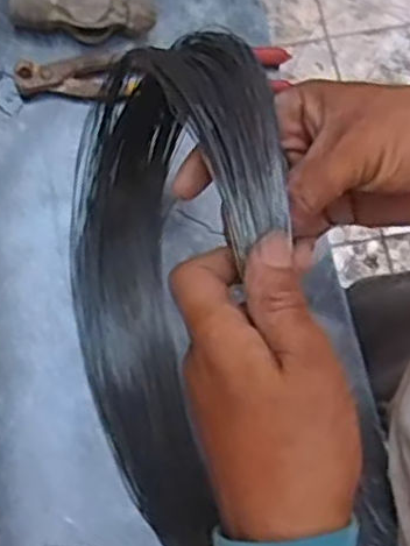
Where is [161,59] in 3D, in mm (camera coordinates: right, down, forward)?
(-22, -108, 401)

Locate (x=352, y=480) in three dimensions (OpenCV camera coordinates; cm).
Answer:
(5.3, 7.4, 31.2)

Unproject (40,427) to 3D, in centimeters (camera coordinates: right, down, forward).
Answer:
(-12.2, 11.2, 60.0)

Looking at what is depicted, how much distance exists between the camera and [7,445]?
0.597m

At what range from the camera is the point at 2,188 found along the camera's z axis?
0.631 metres

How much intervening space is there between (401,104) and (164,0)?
0.356 m

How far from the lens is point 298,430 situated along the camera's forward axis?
12.25 inches

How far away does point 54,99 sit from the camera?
0.641 meters

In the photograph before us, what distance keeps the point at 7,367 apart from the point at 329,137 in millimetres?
336

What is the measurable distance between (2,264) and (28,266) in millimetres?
20

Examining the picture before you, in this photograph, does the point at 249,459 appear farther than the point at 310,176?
No

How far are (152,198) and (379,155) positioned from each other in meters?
0.271

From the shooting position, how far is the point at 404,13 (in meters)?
1.533

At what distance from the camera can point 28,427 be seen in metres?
0.600

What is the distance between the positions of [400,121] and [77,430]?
34.8 centimetres

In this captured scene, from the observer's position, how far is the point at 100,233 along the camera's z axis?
589mm

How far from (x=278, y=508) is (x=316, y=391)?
4.4cm

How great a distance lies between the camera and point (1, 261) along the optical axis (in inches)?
24.37

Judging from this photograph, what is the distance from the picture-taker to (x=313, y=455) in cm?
31.0
